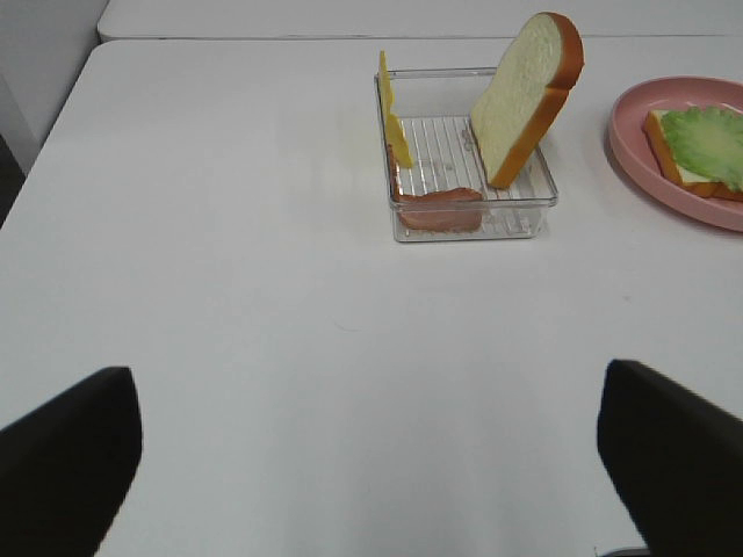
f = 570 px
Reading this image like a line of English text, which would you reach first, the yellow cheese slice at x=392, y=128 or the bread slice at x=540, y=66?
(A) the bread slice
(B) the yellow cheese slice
B

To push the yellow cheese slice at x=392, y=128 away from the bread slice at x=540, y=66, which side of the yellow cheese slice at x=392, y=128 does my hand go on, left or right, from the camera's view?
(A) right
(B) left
A

